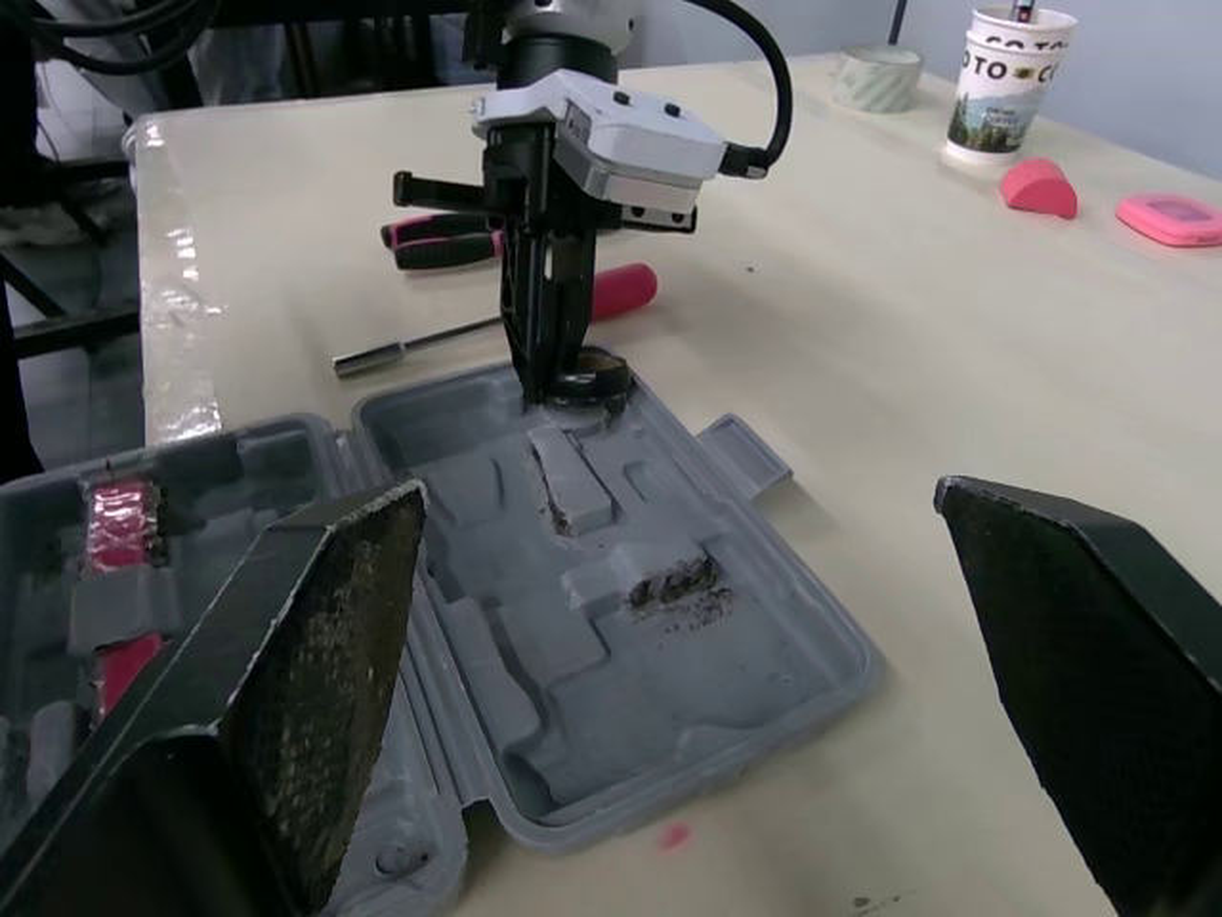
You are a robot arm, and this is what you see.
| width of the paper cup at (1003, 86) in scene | 6 centimetres. |
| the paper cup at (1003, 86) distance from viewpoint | 53 centimetres. |
